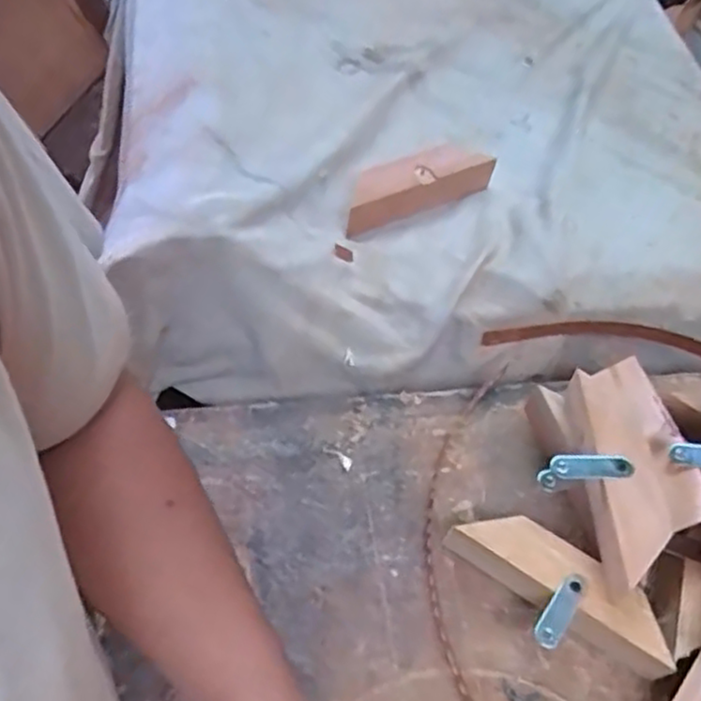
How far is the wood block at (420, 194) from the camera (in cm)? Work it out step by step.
Edge pixels: (347, 215), (495, 160)
True span ≈ 14.9 cm
Span in pixels = √((495 - 347)² + (215 - 160)²) = 158 px
Focal length ≈ 710 px
Depth = focal length × true span / span in pixels = 710 × 14.9 / 158 = 67.0 cm
